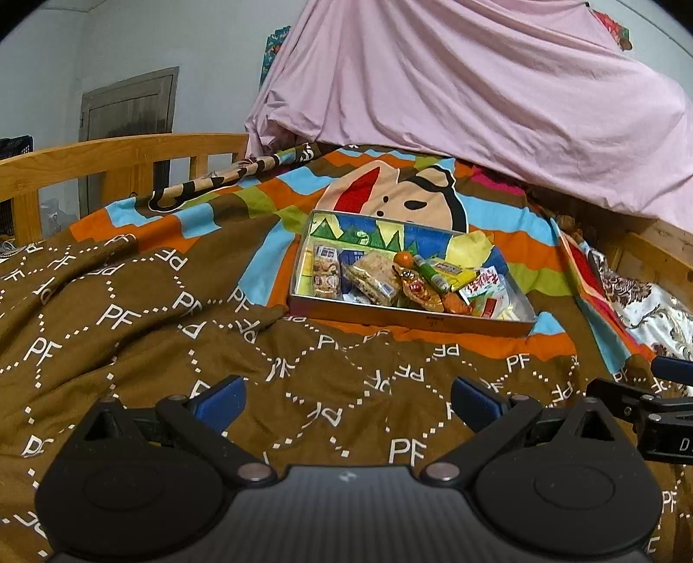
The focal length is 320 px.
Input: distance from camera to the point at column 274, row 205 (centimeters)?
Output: 55.5 centimetres
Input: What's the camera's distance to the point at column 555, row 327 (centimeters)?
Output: 42.4 centimetres
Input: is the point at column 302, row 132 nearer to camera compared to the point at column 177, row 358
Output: no
